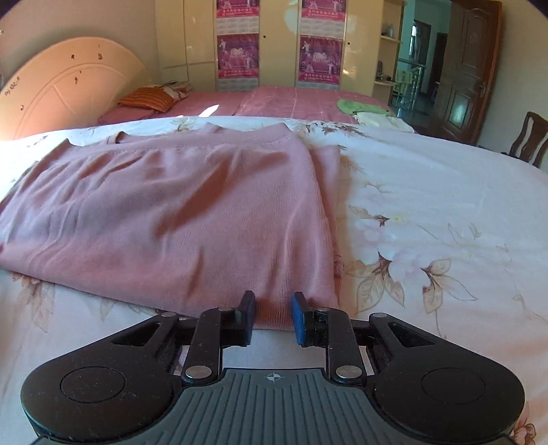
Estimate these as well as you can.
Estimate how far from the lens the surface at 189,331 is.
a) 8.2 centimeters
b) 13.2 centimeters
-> a) 8.2 centimeters
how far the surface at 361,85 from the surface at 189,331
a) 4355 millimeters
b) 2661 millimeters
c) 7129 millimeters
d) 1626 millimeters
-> b) 2661 millimeters
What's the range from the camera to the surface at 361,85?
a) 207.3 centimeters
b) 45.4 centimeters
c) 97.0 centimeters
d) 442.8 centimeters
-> a) 207.3 centimeters
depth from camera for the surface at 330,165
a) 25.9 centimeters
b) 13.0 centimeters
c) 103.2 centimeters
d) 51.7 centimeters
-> a) 25.9 centimeters
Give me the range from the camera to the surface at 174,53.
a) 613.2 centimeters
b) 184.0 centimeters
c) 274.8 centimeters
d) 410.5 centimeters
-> b) 184.0 centimeters
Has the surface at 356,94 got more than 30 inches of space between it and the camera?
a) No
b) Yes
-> b) Yes
